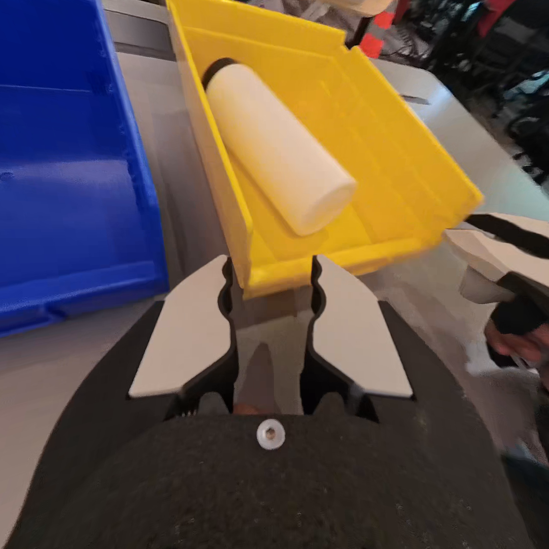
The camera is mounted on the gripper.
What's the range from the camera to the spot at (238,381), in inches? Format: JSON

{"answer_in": 7.0}

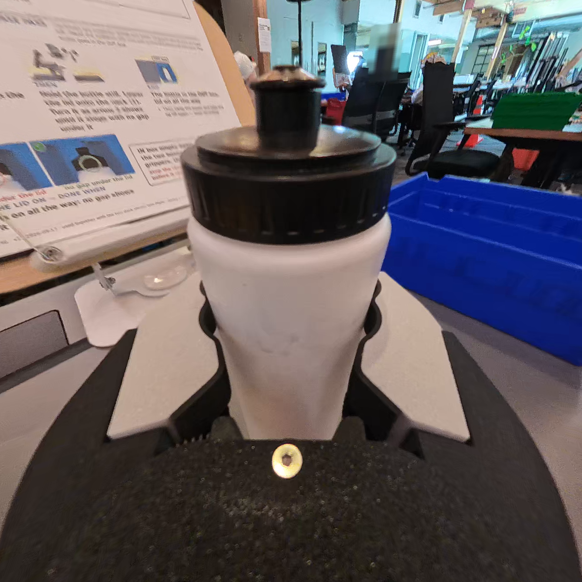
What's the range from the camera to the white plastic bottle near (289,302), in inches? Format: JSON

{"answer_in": 2.8}

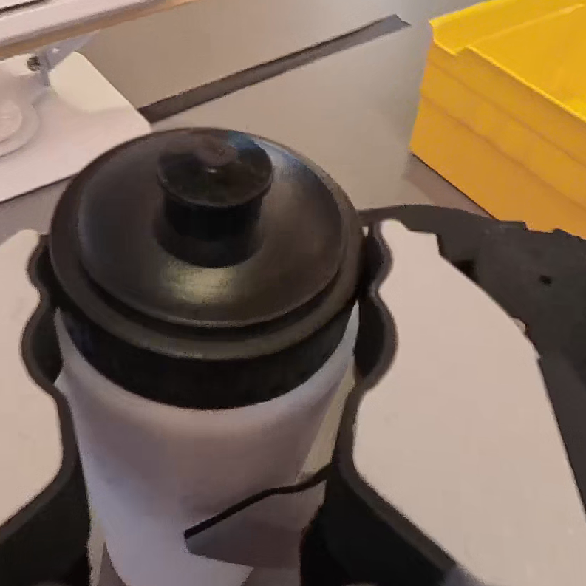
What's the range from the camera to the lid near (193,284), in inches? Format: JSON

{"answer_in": 4.1}

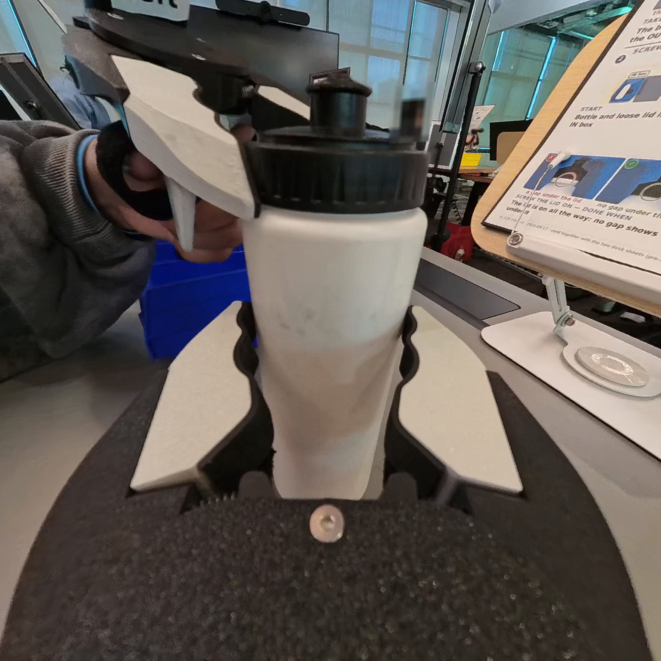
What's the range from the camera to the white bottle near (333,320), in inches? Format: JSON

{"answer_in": 3.8}

